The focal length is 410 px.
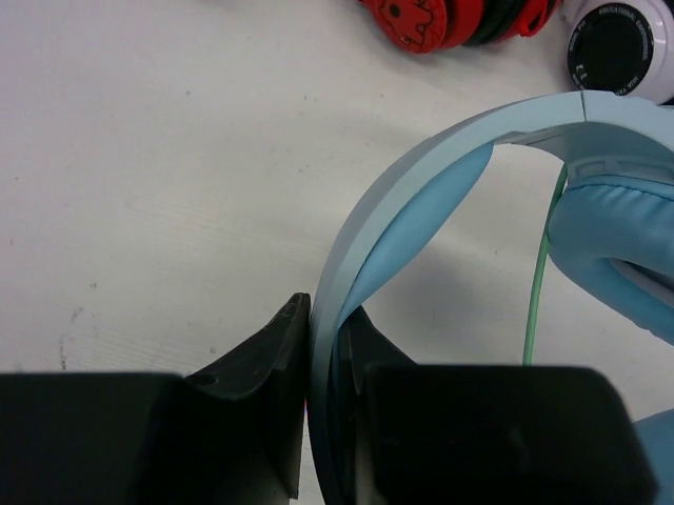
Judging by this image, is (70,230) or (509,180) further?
(509,180)

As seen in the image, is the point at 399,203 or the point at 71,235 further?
the point at 71,235

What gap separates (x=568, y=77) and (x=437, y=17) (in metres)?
0.15

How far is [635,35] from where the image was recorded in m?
0.27

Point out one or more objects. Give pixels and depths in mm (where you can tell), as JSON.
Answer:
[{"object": "padded ear cup", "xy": [616, 237], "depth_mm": 142}, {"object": "pale-green cable", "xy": [539, 274]}]

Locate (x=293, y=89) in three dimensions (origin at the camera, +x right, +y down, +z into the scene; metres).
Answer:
(-0.036, -0.128, 0.312)

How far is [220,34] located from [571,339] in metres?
0.36

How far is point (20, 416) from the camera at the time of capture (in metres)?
0.03

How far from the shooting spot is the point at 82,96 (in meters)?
0.29

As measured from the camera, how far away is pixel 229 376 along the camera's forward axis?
0.249 ft

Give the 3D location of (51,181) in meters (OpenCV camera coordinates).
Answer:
(-0.198, -0.053, 0.279)

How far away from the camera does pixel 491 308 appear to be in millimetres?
312

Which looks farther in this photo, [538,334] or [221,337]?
[538,334]

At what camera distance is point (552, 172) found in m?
0.33

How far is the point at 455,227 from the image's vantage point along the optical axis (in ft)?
1.04

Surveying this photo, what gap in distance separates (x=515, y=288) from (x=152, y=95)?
308 mm

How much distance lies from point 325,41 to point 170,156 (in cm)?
15.0

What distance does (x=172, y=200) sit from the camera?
0.29 meters
